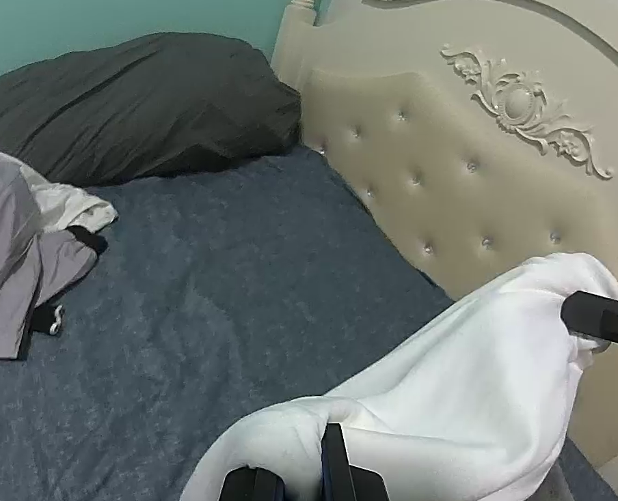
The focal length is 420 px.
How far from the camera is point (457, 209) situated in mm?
759

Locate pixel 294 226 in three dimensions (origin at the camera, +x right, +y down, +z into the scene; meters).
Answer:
(-0.028, -0.048, 0.860)

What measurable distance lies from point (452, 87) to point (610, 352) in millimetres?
546

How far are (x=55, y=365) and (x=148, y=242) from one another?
299mm

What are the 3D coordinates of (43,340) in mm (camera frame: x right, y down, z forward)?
(-382, 116, 506)

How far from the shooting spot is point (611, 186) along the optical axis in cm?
51.8

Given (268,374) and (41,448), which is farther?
(268,374)

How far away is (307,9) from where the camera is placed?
1047 millimetres

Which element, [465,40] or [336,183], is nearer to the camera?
[465,40]

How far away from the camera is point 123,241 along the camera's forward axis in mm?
710

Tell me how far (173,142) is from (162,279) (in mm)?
318

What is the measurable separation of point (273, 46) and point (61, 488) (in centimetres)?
119.5

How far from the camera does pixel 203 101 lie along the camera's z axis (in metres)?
0.826

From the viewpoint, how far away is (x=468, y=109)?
710 mm

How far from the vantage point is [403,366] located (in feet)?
0.496

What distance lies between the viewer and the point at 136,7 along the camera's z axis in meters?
0.849

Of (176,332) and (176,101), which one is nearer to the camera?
(176,332)
